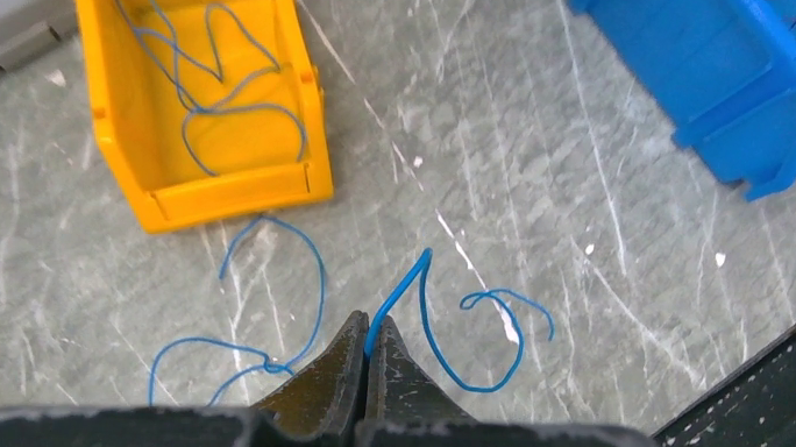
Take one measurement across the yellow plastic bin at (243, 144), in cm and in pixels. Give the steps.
Real span ≈ 12.3 cm
Edges: (92, 111), (317, 78)
Span in the image = √((317 − 92)² + (111 − 78)²) = 227 px
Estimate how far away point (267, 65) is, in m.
0.363
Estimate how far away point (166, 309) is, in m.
0.330
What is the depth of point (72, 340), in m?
0.320
